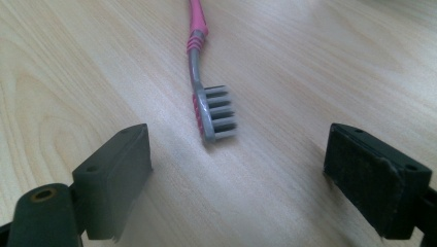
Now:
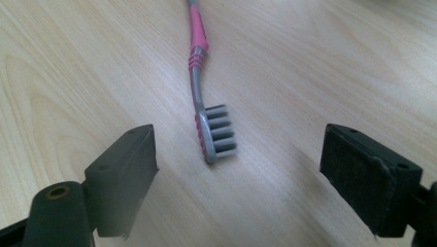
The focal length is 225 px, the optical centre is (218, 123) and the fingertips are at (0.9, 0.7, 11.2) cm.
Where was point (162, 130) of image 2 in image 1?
[156, 112]
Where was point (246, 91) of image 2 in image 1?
[247, 75]
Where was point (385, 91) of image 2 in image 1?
[390, 78]
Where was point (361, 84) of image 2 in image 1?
[364, 72]
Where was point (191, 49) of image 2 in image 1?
[190, 33]
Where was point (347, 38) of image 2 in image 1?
[348, 30]
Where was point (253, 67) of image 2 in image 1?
[253, 53]
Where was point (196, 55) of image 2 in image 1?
[195, 38]
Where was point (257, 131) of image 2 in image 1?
[258, 113]
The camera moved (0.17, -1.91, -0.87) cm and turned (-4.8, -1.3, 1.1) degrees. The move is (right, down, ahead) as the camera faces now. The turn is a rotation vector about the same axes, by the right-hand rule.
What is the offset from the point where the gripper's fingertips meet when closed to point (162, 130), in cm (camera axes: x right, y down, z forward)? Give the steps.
In image 1: (156, 112)
Lens distortion: small
With the camera's turn undone = (156, 112) rotated by (4.8, 1.3, -1.1) degrees = (161, 94)
Parallax in y = 94 - 130 = -36 px
Pixels from centre = 94 - 123 = -29 px
Depth = (focal length · move down - pixels from centre · move ahead) / parallax = (225 · (-1.91) - (-29) · (-0.87)) / (-36) = (-429.75 - 25.23) / (-36) = -454.98 / (-36) = 12.6 cm
Right of the camera = (x - centre x) · depth / focal length = (162 - 218) · 12.6 / 225 = -3.1 cm
Down from the camera = (y - centre y) · depth / focal length = (130 - 123) · 12.6 / 225 = 0.4 cm
Offset = (right, down, depth) - fingertips = (-3.1, 0.4, 12.6) - (0.9, 0.7, 11.2) = (-4.0, -0.3, 1.4) cm
Between the fingers? maybe
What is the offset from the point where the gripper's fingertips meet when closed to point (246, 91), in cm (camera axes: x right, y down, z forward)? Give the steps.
In image 1: (247, 75)
Lens distortion: small
With the camera's turn undone = (247, 75) rotated by (4.8, 1.3, -1.1) degrees = (252, 54)
Parallax in y = 54 - 91 = -37 px
Pixels from centre = 54 - 123 = -69 px
Depth = (focal length · move down - pixels from centre · move ahead) / parallax = (225 · (-1.91) - (-69) · (-0.87)) / (-37) = (-429.75 - 60.03) / (-37) = -489.78 / (-37) = 13.2 cm
Right of the camera = (x - centre x) · depth / focal length = (246 - 218) · 13.2 / 225 = 1.6 cm
Down from the camera = (y - centre y) · depth / focal length = (91 - 123) · 13.2 / 225 = -1.9 cm
Offset = (right, down, depth) - fingertips = (1.6, -1.9, 13.2) - (0.9, 0.7, 11.2) = (0.7, -2.6, 2.0) cm
Between the fingers? no
